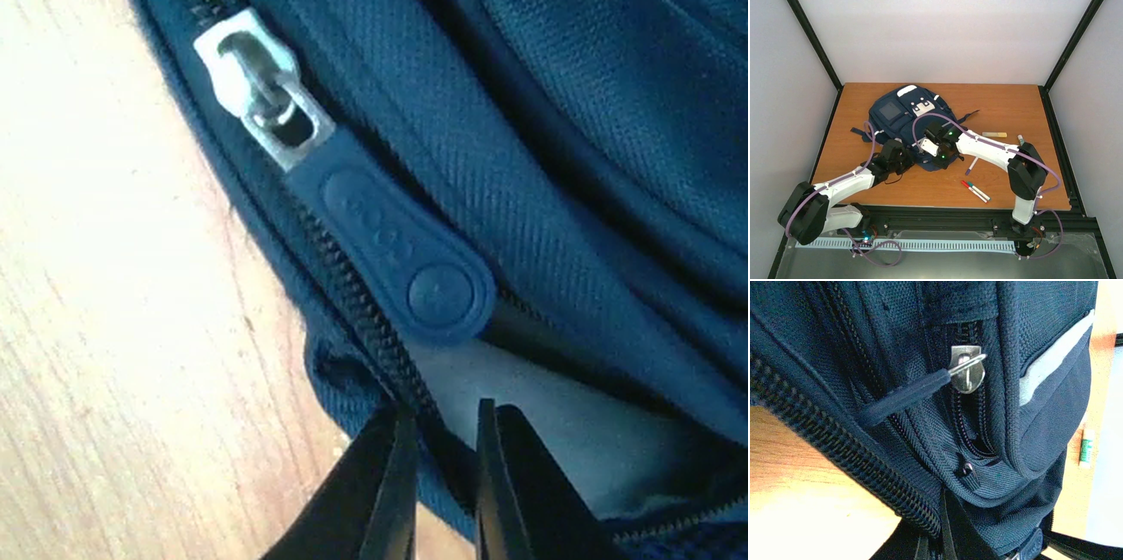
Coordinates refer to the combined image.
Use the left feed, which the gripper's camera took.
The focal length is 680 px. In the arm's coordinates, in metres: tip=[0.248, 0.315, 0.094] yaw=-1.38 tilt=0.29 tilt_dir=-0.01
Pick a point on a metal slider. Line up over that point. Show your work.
Metal slider: at (265, 93)
Spot straight below the gripper: (440, 391)
Offset right in the picture ≈ -0.023 m
Offset up in the picture ≈ 0.048 m
Picture right, in the arm's axes = (cos(yaw), sin(yaw)) = (cos(-1.38), sin(-1.38)) = (0.190, -0.982)
Picture up, in the arm's axes = (-sin(yaw), cos(yaw)) = (0.982, 0.190)
Move = offset right × picture right + offset up × picture up = -0.023 × (0.190, -0.982) + 0.048 × (0.982, 0.190) = (0.043, 0.032) m
Goal = tip + move = (0.248, 0.315) + (0.043, 0.032) = (0.291, 0.347) m
Length of the move = √(0.043² + 0.032²) = 0.054 m
Lined up before the move (within 0.02 m)? 0.054 ≥ 0.02, so no
